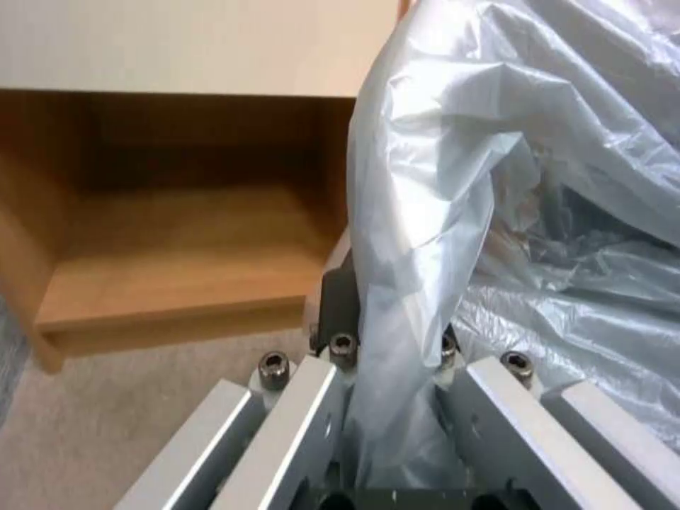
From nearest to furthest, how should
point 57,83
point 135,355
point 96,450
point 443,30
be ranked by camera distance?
point 443,30 → point 57,83 → point 96,450 → point 135,355

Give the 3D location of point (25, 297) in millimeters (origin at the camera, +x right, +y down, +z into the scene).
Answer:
(-352, 35, 381)

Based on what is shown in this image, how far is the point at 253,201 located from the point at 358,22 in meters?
0.321

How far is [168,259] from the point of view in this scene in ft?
1.552

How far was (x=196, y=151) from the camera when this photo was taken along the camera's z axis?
62.3 centimetres

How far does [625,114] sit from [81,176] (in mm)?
634

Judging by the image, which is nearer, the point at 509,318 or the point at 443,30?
the point at 443,30

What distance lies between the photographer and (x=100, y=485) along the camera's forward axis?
36.9cm

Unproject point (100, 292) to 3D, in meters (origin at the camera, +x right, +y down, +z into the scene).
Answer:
(-0.302, 0.035, 0.429)

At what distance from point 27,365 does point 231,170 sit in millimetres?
344

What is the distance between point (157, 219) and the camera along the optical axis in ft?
1.685

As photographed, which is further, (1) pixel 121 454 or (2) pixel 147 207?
(2) pixel 147 207

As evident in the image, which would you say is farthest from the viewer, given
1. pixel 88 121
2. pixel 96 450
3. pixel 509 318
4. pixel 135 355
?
pixel 88 121

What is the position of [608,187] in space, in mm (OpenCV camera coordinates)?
(120, -23, 153)

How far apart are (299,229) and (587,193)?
42.4cm

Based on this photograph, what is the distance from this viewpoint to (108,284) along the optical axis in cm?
43.8

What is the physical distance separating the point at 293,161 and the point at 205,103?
17.0 centimetres

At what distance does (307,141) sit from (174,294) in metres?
0.349

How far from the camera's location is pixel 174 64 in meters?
0.291

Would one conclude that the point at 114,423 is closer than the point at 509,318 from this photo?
No

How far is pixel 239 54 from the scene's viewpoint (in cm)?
29.7

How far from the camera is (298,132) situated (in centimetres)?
67.2

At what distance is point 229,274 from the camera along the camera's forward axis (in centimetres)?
47.4
